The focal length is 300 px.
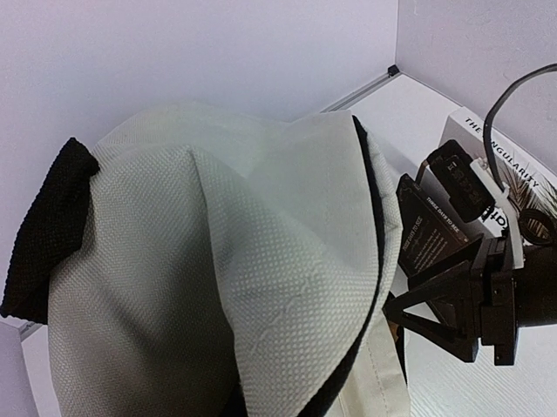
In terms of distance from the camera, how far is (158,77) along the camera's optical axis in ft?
1.243

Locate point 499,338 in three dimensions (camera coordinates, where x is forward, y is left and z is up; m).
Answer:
(0.130, -0.130, -0.077)

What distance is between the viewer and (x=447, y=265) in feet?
0.696

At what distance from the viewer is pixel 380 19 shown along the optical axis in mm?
556

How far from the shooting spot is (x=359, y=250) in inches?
3.14

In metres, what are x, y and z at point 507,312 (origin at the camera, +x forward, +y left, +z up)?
(0.125, -0.129, -0.059)

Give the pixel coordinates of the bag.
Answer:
(218, 259)

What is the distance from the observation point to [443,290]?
0.164 meters

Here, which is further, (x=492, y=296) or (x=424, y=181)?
(x=424, y=181)

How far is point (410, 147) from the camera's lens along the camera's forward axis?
1.731 ft

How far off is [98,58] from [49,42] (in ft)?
0.240

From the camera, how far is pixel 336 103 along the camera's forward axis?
65.5 cm

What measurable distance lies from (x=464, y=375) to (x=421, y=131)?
1.485 ft

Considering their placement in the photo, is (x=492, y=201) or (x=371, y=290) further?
(x=492, y=201)

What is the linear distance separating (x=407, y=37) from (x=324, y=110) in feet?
0.961

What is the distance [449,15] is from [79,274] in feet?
2.357

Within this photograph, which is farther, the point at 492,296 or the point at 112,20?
the point at 112,20

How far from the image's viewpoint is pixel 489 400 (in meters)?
0.277
